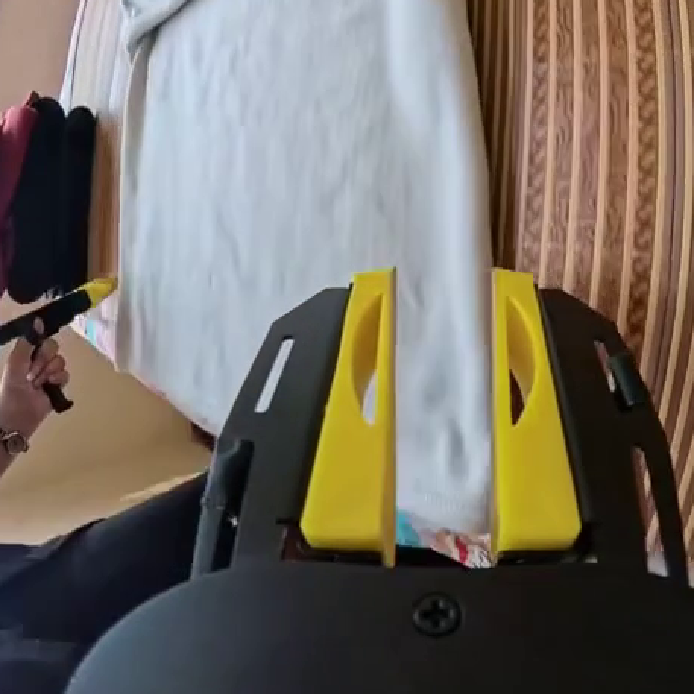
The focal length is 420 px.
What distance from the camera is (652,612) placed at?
4.1 cm

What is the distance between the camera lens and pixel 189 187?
0.37m

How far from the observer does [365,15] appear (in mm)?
211

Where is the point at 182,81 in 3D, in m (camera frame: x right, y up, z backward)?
(-0.176, 0.254, -0.360)

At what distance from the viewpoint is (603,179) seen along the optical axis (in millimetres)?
157

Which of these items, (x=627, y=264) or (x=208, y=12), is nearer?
(x=627, y=264)

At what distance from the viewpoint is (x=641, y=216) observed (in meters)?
0.15

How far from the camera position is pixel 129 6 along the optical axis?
0.39 meters

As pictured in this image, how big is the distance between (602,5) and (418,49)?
101mm

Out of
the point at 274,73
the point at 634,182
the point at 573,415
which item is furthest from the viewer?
the point at 274,73

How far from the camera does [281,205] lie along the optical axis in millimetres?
287

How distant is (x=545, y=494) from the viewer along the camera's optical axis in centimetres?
6.4

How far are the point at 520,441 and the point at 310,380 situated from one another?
43mm

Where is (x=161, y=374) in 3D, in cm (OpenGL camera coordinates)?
(-20.5, -3.4, -45.4)

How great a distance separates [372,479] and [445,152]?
0.577 ft

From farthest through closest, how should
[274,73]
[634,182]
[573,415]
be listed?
1. [274,73]
2. [634,182]
3. [573,415]

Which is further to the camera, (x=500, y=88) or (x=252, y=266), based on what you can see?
(x=252, y=266)

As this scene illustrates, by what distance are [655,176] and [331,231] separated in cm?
18.6

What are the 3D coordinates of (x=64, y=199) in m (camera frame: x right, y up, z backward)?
(-0.465, 0.213, -0.585)

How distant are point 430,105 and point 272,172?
135mm

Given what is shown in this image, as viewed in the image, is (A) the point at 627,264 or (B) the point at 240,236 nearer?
(A) the point at 627,264

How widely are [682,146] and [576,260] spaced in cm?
7.2

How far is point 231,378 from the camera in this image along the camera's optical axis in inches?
14.30
